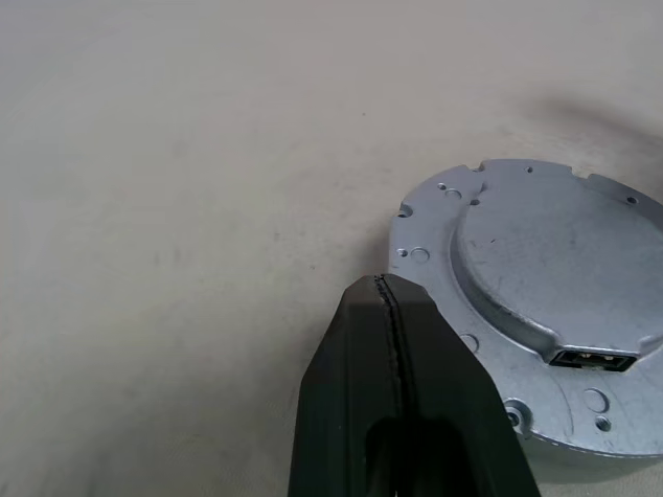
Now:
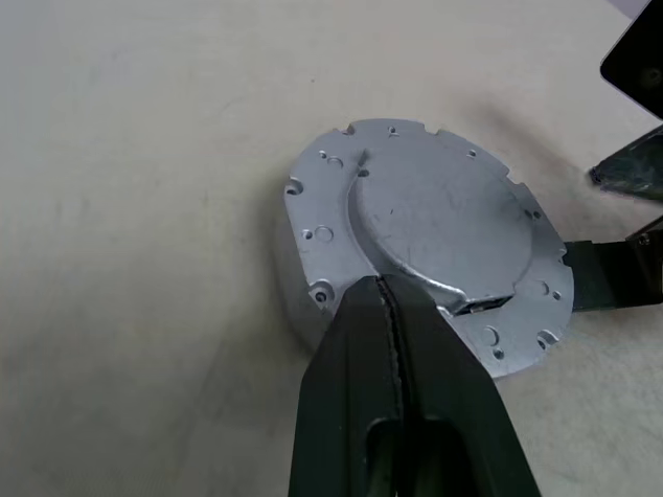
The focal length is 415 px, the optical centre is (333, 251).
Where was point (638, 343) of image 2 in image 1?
out of view
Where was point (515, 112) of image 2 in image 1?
[580, 88]
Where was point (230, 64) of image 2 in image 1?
[289, 104]
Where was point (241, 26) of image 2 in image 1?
[295, 71]
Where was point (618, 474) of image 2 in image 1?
out of view
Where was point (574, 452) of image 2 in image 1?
out of view
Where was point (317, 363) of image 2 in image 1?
on the gripper
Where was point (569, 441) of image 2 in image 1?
out of view
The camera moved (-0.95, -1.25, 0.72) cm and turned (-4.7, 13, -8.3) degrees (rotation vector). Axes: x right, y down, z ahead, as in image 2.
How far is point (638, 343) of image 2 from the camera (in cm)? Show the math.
Same point in image 1: out of view, so can't triangulate
Depth by eye ≈ 16.0 cm
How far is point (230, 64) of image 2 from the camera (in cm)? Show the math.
Same point in image 1: (289, 104)
Lens distortion: small
With the camera's turn undone = (289, 104) rotated by (4.7, -13, 8.3) degrees = (213, 44)
Disparity in y = 44 − 64 = -20 px
Pixels from centre = 44 − 251 = -207 px
Depth = (focal length × move down − pixels from centre × move ahead) ÷ disparity = (415 × (-1.25) − (-207) × 0.72) ÷ (-20) = (-518.75 − (-149.04)) ÷ (-20) = -369.71 ÷ (-20) = 18.5 cm
